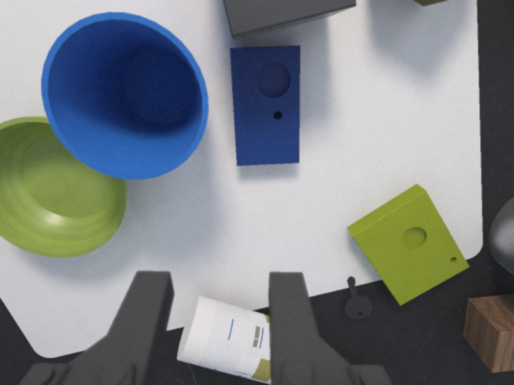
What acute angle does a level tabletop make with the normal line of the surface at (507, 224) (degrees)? 0
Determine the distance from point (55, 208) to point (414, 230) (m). 0.277
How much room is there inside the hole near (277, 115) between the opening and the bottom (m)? 0.009
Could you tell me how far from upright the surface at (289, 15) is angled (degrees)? 89
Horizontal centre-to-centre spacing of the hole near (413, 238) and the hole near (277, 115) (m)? 0.146
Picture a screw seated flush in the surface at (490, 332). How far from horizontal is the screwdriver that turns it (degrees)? 0
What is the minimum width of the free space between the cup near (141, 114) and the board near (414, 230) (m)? 0.147
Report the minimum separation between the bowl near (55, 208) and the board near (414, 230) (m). 0.168
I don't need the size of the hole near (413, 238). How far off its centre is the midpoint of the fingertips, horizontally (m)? 0.160
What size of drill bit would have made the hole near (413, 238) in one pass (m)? 0.021
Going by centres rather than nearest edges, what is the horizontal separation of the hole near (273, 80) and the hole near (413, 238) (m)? 0.164
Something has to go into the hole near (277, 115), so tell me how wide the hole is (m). 0.006
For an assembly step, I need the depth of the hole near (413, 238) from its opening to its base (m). 0.004
